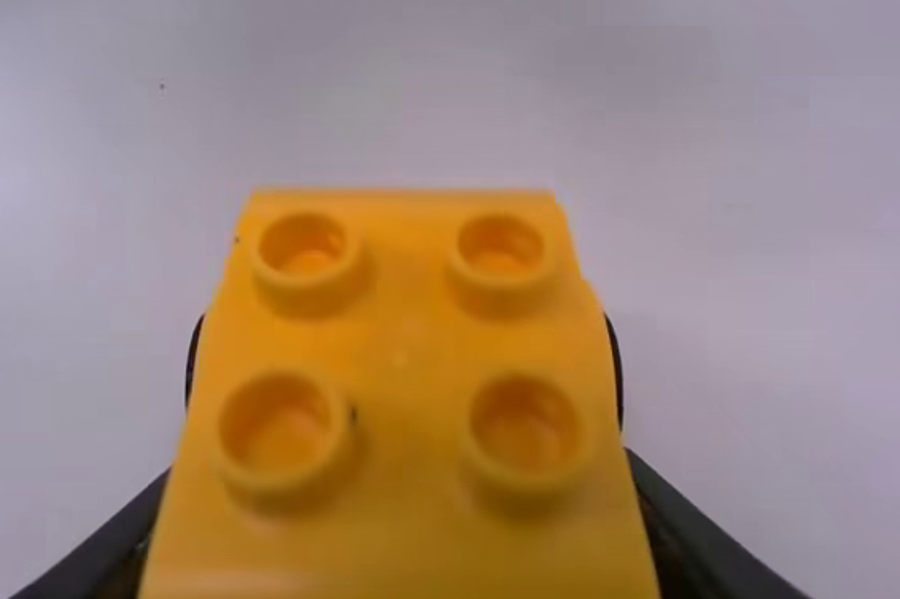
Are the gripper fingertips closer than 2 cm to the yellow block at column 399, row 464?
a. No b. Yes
a
